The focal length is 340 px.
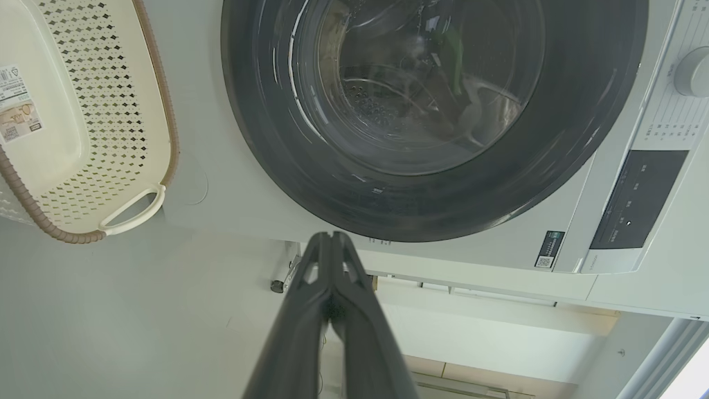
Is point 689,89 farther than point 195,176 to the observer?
No

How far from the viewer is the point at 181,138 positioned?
0.507m

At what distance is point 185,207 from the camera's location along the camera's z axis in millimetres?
567

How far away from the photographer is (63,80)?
399mm

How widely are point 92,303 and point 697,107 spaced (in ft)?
2.847

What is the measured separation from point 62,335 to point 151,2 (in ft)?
1.682

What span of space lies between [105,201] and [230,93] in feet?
0.681

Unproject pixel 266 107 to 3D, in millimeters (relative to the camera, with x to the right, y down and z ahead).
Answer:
(-119, -122, 442)

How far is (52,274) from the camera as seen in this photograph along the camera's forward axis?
17.99 inches

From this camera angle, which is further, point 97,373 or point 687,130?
point 97,373

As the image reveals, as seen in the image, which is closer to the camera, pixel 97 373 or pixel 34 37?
pixel 34 37

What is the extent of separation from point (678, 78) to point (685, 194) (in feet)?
0.596

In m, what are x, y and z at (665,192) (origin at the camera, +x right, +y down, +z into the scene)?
(0.376, -0.009, 0.427)

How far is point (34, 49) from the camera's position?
37.3 cm

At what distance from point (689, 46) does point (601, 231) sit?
8.85 inches

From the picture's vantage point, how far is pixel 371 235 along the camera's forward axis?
501 mm

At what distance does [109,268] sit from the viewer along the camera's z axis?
22.24 inches

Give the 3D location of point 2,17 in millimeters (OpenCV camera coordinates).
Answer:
(-411, -214, 340)

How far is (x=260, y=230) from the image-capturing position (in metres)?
0.568

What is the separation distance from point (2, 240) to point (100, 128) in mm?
185

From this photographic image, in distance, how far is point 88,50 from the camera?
387 mm
